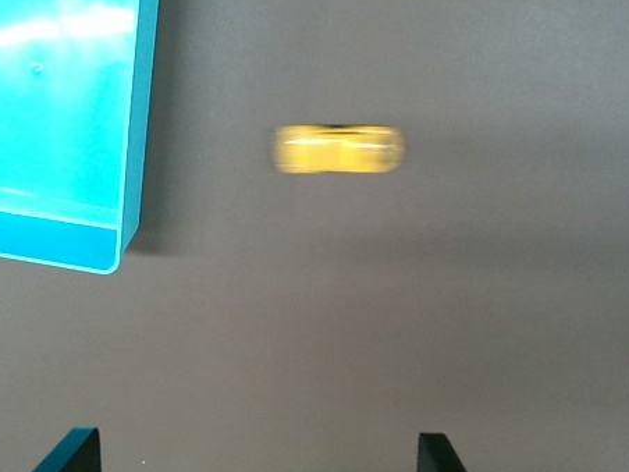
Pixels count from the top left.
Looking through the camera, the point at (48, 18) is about 0.516 m away.
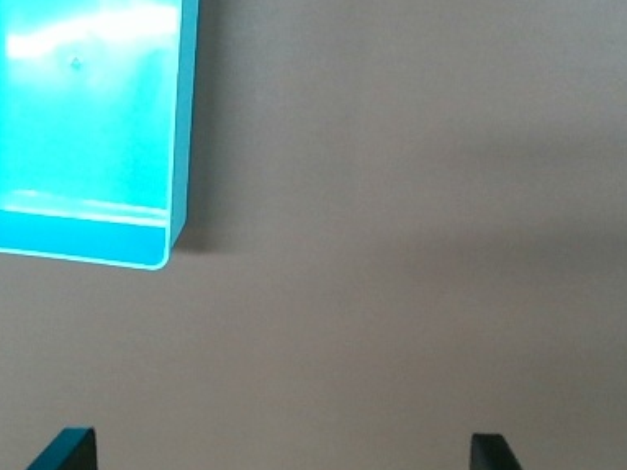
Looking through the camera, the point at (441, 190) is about 0.616 m away.
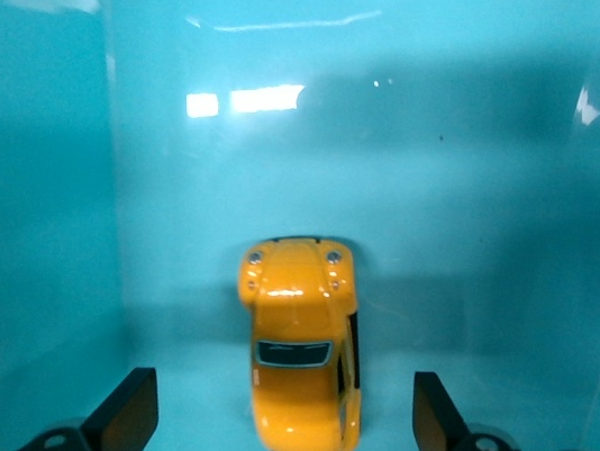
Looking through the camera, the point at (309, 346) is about 0.161 m away.
